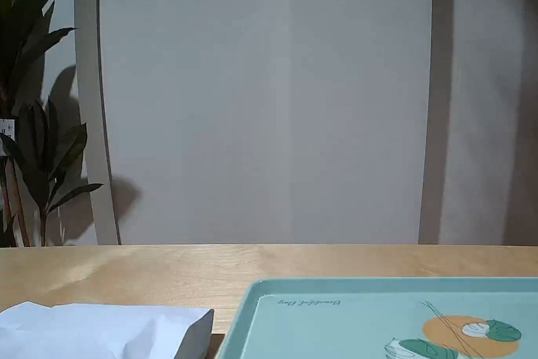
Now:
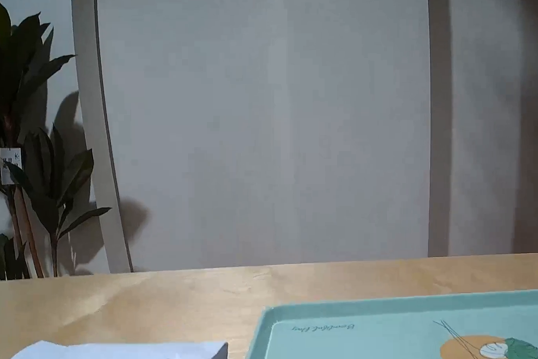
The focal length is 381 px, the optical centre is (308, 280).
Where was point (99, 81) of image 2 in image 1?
[97, 57]
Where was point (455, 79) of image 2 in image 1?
[455, 74]
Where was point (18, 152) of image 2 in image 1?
[11, 123]
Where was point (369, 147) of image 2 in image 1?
[365, 137]
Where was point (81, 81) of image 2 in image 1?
[79, 55]
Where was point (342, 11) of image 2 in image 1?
[345, 0]
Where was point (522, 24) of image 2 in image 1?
[525, 24]
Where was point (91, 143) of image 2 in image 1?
[85, 118]
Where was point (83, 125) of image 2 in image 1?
[79, 99]
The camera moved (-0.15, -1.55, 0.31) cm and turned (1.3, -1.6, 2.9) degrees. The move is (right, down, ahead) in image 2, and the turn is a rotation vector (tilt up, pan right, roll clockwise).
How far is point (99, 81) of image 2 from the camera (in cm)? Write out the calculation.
In image 1: (97, 57)
Lens distortion: too large to triangulate
Estimated depth ≈ 143.3 cm
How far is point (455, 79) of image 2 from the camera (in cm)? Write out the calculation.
In image 1: (455, 74)
Lens distortion: too large to triangulate
Estimated depth ≈ 150.3 cm
